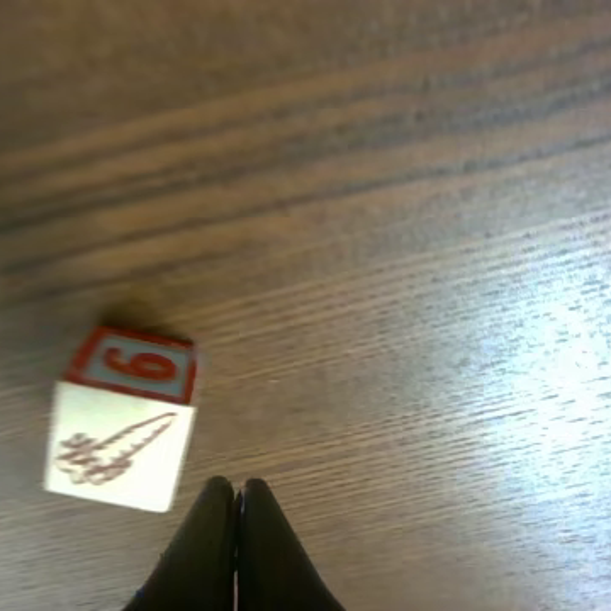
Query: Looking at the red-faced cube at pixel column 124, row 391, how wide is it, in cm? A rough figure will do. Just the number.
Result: 3
